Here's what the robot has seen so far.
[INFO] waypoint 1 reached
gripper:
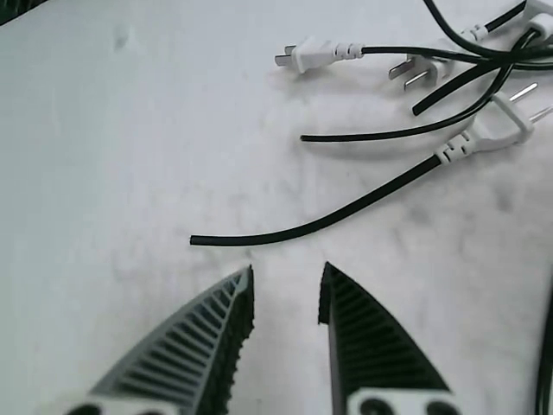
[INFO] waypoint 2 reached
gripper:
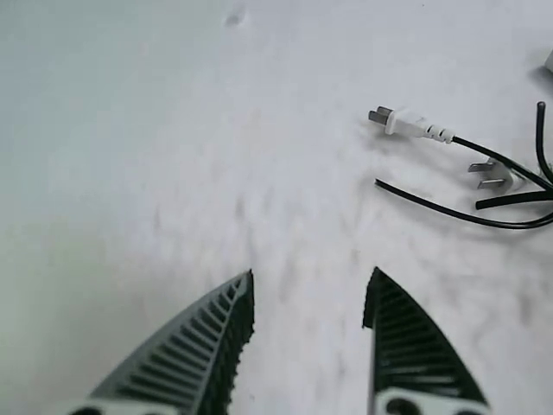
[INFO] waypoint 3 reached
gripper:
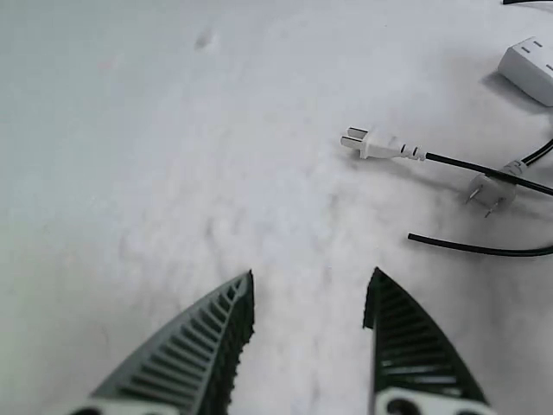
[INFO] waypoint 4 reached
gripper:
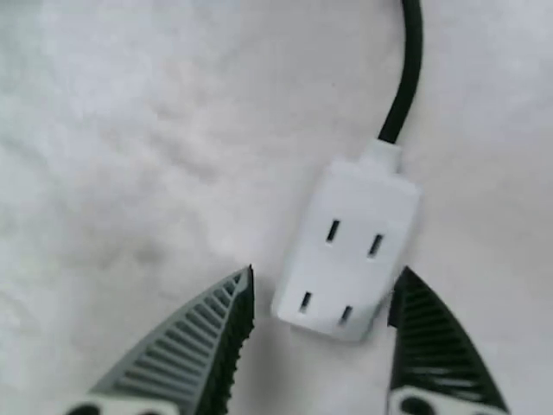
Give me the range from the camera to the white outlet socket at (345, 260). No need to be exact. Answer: about 0.12 meters
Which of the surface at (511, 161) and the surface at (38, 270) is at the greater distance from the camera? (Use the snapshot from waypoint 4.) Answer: the surface at (38, 270)
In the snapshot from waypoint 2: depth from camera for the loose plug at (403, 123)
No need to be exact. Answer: about 0.24 meters
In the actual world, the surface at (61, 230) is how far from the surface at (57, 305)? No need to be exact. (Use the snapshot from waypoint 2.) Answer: about 0.05 meters
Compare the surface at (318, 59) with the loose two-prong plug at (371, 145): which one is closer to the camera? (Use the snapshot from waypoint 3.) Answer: the loose two-prong plug at (371, 145)
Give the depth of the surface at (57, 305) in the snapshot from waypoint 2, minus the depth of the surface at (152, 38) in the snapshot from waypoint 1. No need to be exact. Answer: -0.09 meters
